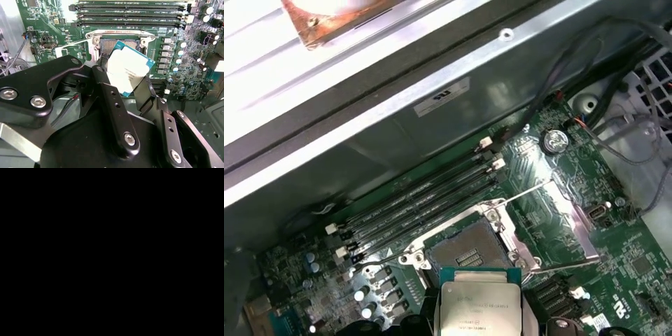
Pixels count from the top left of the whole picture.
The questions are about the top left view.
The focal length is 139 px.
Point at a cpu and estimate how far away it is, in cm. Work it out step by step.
Pixel: (127, 68)
Edges: (108, 59), (142, 79)
Span in pixels = sqrt((142 - 108)^2 + (79 - 59)^2) = 39 px
Actual span: about 4.4 cm
Distance = focal length * actual span / span in pixels = 139 * 4.4 / 39 = 15.7 cm
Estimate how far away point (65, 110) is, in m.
0.218
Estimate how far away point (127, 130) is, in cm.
6.7
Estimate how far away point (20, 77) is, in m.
0.070
